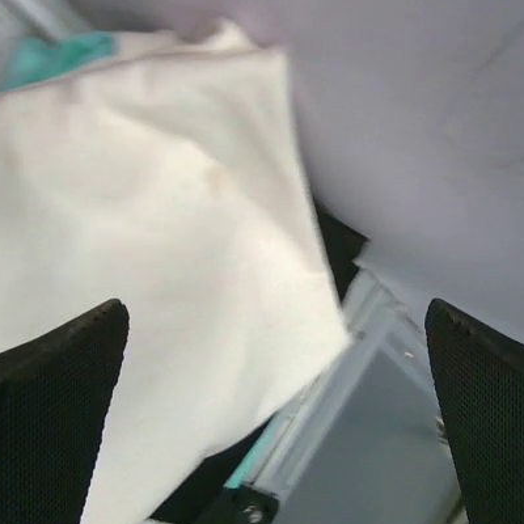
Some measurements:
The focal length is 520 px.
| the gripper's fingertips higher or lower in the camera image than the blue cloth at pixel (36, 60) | lower |
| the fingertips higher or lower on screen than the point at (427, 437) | higher |
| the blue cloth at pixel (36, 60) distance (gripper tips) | 177 mm |
